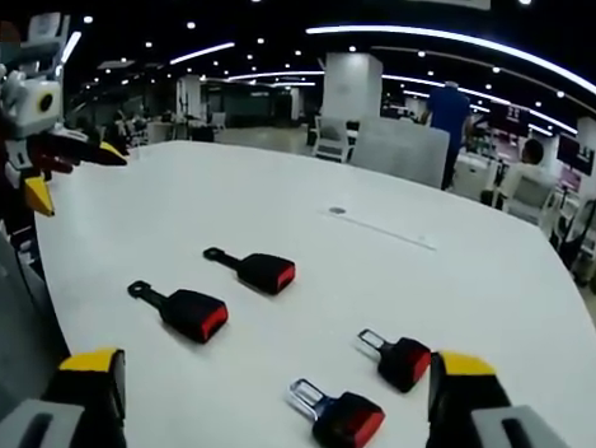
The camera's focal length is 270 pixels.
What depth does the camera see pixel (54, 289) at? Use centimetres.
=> Pixel (54, 289) sits about 27cm away.
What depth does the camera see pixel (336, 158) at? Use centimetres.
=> Pixel (336, 158) sits about 302cm away.
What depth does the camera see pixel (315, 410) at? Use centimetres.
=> Pixel (315, 410) sits about 19cm away.
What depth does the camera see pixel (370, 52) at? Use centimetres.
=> Pixel (370, 52) sits about 477cm away.
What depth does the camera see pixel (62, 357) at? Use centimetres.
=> Pixel (62, 357) sits about 18cm away.
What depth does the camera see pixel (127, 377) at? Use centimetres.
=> Pixel (127, 377) sits about 19cm away.
